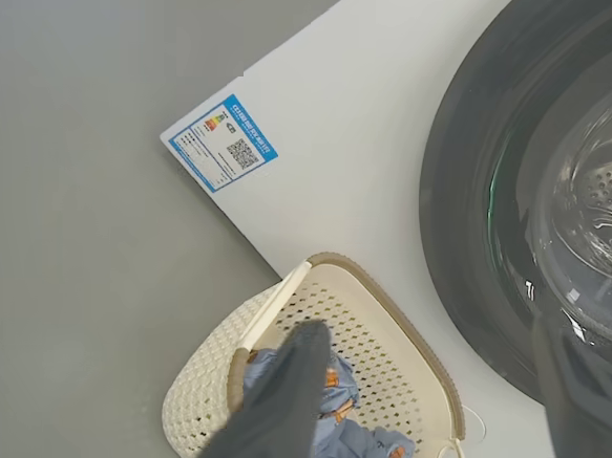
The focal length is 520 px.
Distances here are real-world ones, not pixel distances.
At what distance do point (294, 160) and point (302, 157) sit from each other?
0.010 metres

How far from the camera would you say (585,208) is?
431 mm

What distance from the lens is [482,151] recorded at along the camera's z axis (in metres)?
0.382

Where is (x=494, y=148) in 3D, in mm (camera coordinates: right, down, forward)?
(141, -62, 378)

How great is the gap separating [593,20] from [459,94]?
103mm

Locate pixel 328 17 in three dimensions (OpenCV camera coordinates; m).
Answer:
(0.016, -0.160, 0.403)

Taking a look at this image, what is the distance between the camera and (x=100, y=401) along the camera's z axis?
1.474 feet

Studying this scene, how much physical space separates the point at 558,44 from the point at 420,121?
0.127 meters

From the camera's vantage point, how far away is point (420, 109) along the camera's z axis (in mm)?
409

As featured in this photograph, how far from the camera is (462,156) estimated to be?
0.388m

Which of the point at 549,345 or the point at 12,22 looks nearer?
the point at 549,345

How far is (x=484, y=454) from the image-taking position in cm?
64.3

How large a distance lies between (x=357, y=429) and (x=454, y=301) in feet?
0.576

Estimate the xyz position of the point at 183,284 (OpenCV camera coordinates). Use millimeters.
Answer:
(-113, 54, 538)

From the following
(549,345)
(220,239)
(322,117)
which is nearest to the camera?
(549,345)

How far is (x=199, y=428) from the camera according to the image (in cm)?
43.2

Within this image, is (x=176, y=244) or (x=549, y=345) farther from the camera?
(x=176, y=244)

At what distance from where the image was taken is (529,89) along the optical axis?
0.346 metres

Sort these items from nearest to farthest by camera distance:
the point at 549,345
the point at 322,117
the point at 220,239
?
the point at 549,345 → the point at 322,117 → the point at 220,239

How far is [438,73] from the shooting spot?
38.7 centimetres

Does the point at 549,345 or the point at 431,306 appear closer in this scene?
the point at 549,345

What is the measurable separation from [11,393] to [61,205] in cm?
15.2

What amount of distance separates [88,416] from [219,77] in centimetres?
40.4
